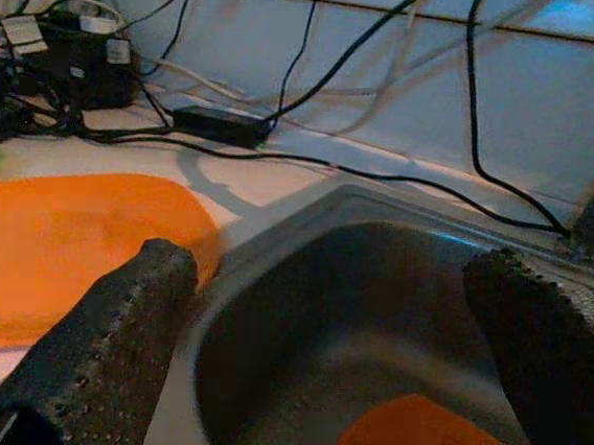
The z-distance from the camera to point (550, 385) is 74mm.
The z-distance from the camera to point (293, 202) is 456mm.
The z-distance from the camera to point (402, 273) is 463mm.
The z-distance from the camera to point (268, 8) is 549mm.
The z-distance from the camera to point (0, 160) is 393mm.
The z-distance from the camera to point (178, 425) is 197mm.
